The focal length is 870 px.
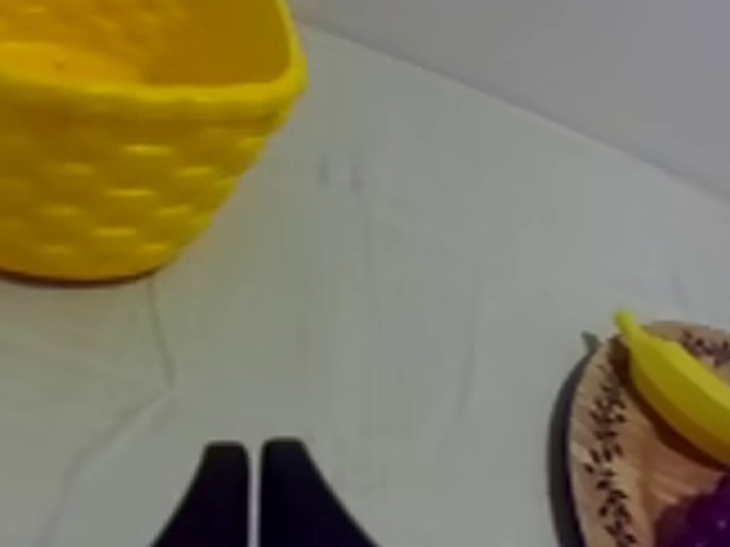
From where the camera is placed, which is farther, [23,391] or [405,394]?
[405,394]

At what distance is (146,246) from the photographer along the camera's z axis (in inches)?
14.70

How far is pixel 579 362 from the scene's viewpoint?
1.595 feet

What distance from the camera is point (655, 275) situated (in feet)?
1.974

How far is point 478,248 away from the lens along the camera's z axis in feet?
1.755

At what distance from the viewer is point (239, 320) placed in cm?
40.9

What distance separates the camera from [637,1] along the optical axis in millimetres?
669

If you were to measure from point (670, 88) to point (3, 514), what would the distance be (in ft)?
2.086

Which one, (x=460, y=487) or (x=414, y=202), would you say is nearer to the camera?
(x=460, y=487)

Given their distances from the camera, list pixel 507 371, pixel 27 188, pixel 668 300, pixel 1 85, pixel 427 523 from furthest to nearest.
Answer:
pixel 668 300 > pixel 507 371 > pixel 427 523 > pixel 27 188 > pixel 1 85

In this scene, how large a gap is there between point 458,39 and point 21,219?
0.449 m

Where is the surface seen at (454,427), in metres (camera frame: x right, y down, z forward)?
(0.043, 0.073, 0.408)

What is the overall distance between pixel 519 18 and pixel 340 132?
208 millimetres

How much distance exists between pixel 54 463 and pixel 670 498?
0.307 metres

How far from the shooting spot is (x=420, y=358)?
0.438 m

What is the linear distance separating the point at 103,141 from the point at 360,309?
0.182 metres

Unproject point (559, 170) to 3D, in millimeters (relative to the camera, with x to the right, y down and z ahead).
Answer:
(153, -80, 663)

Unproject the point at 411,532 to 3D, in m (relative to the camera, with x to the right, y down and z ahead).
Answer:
(0.021, 0.108, 0.350)

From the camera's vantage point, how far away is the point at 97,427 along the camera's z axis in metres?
0.329

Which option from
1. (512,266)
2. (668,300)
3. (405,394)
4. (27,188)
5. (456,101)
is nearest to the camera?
(27,188)

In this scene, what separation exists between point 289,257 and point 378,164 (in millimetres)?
135

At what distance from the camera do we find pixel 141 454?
328 mm
